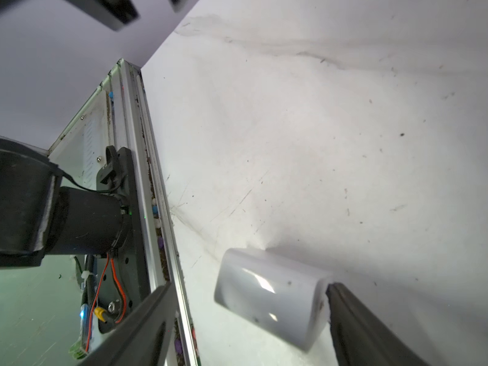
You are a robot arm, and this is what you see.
> What's the range from the camera to the white plug @ (x=270, y=298), in cm?
About 9.4 centimeters
